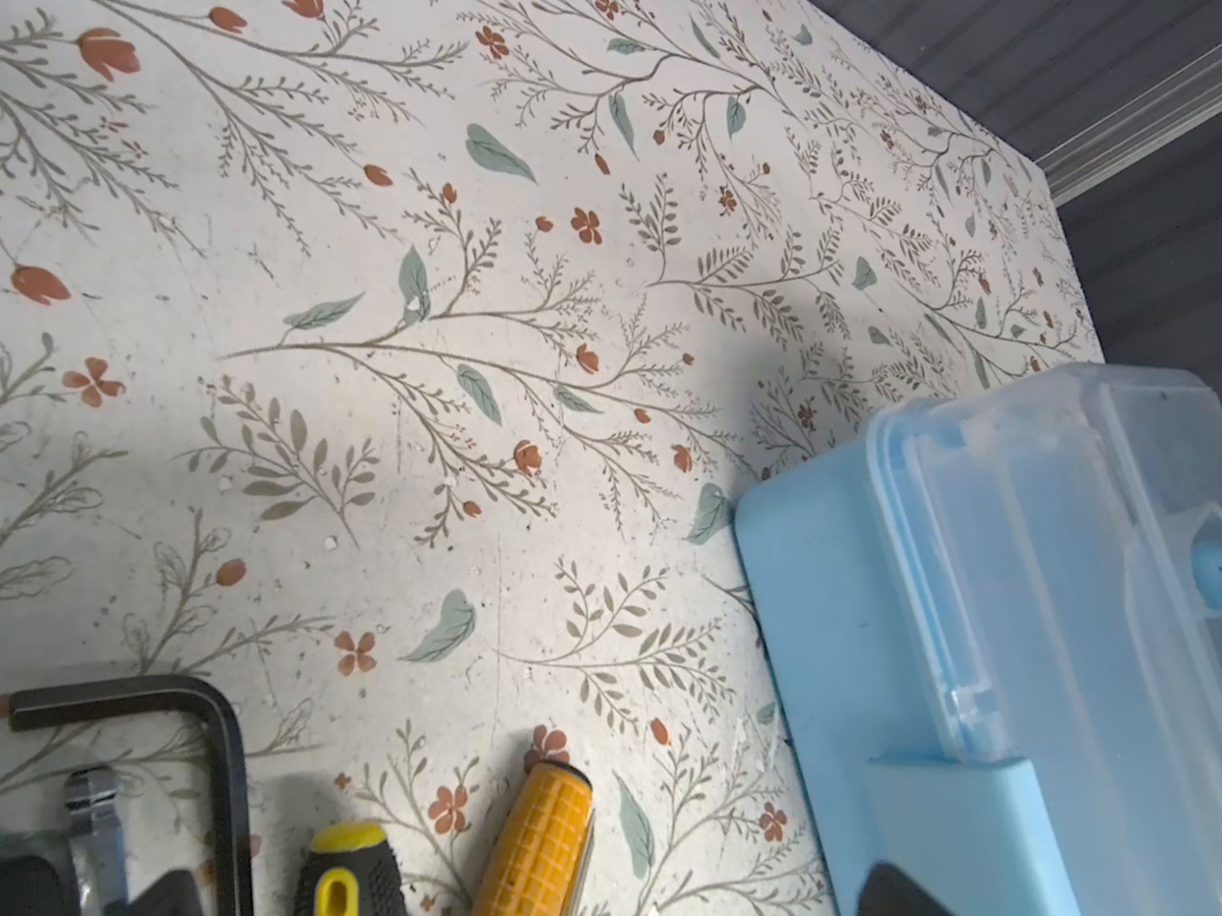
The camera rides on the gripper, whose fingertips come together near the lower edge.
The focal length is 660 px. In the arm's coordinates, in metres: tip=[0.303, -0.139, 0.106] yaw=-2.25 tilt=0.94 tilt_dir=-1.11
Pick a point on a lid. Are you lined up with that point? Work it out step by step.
Lid: at (1055, 488)
Where the gripper would land if lowered straight down: (362, 867)
Error right in the picture: about 0.174 m
Error up in the picture: about 0.094 m
Picture right, in the arm's axes = (cos(yaw), sin(yaw)) = (cos(-2.25), sin(-2.25)) = (-0.628, -0.778)
Picture up, in the arm's axes = (-sin(yaw), cos(yaw)) = (0.778, -0.628)
Move = error right * picture right + error up * picture up = 0.174 * (-0.628, -0.778) + 0.094 * (0.778, -0.628) = (-0.036, -0.194) m
Goal = tip + move = (0.303, -0.139) + (-0.036, -0.194) = (0.267, -0.333) m
Distance to move = sqrt((-0.036)^2 + (-0.194)^2) = 0.197 m
Lined up (within 0.02 m)? 0.197 >= 0.02, so no
